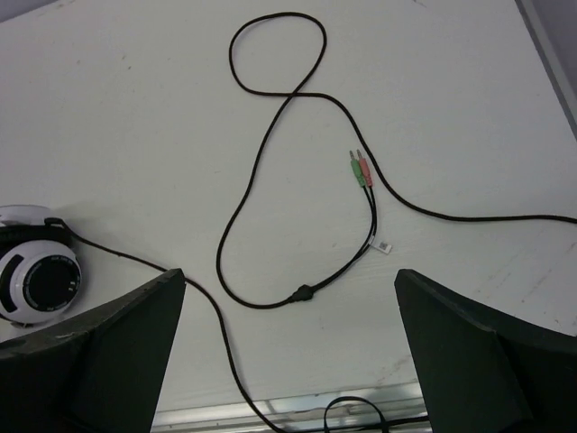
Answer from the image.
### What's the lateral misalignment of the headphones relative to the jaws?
28.1 cm left.

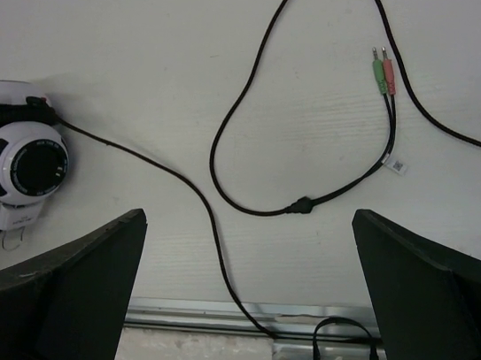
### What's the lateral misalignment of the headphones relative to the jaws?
24.3 cm left.

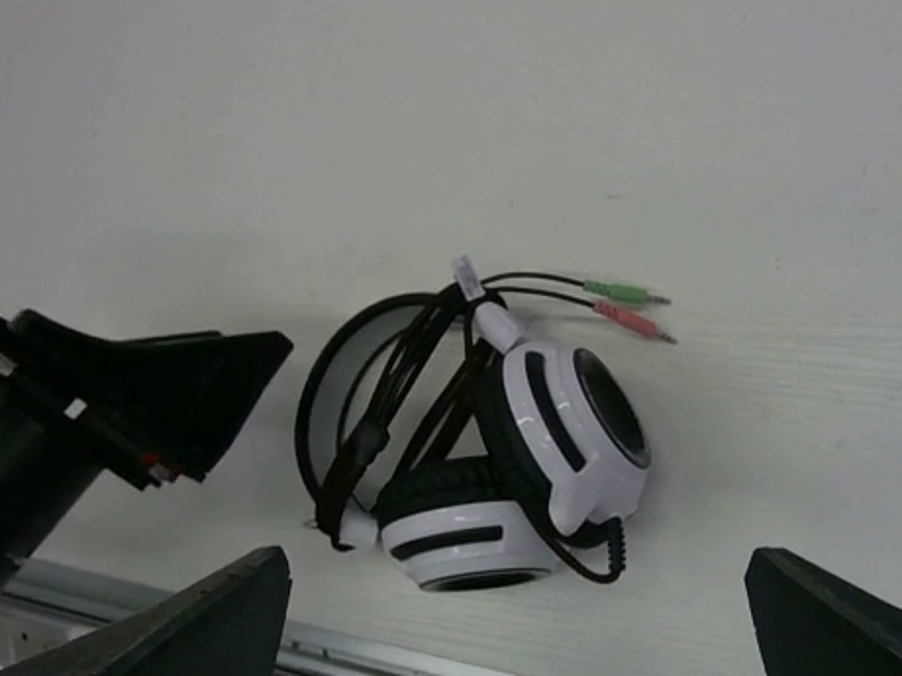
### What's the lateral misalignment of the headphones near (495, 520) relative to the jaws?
0.9 cm left.

